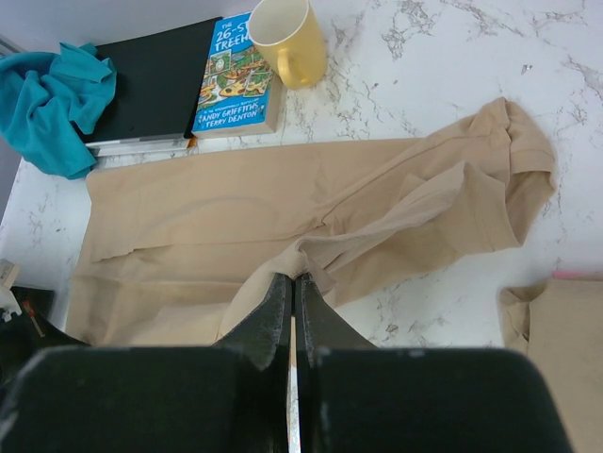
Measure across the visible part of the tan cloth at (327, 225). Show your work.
Physical span: about 65.9 cm
Opposite edges: (75, 271), (552, 185)
Span in the image = sqrt((552 - 75)^2 + (271 - 185)^2) = 485 px
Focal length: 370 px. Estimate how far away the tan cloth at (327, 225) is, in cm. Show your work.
Distance = focal length * physical span / span in the image = 370 * 65.9 / 485 = 50.3 cm
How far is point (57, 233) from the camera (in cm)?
63.5
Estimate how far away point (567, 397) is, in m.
0.28
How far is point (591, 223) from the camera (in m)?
0.35
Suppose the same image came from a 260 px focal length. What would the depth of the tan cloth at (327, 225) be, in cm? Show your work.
Distance = focal length * physical span / span in the image = 260 * 65.9 / 485 = 35.3 cm
